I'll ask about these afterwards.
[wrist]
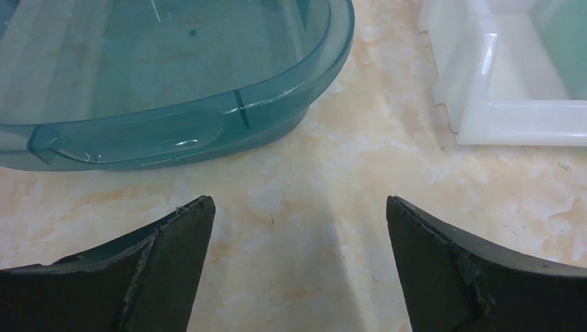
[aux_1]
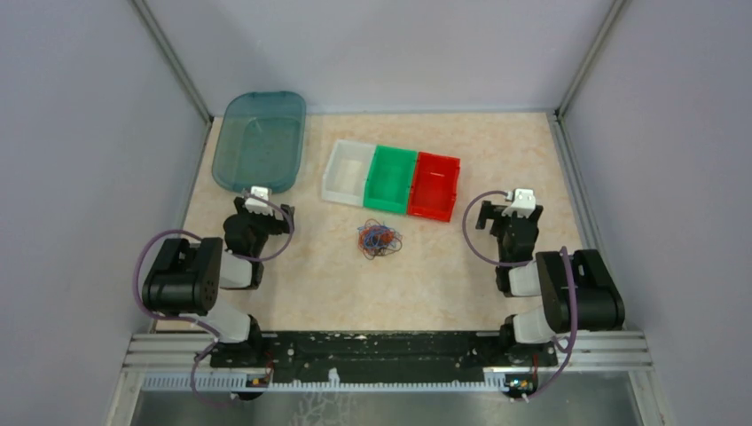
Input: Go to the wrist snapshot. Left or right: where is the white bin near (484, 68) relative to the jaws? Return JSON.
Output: {"result": "right"}
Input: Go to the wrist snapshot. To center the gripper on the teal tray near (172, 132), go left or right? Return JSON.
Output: {"result": "left"}
